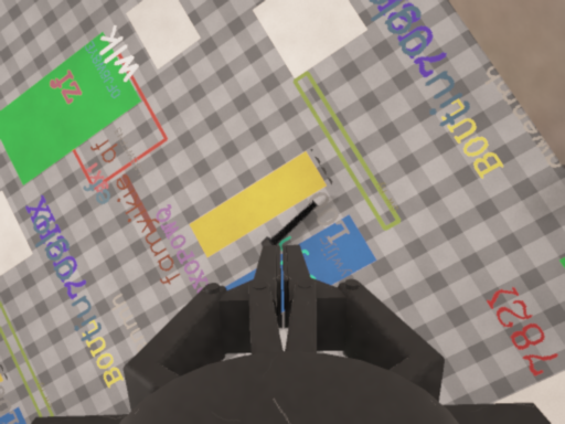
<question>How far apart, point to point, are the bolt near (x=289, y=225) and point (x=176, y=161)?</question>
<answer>about 9.6 centimetres</answer>
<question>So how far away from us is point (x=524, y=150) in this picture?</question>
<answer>about 20.4 centimetres</answer>
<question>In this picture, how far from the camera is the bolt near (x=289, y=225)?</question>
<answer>about 22.1 centimetres</answer>
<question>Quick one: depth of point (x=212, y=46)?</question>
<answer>about 24.1 centimetres</answer>
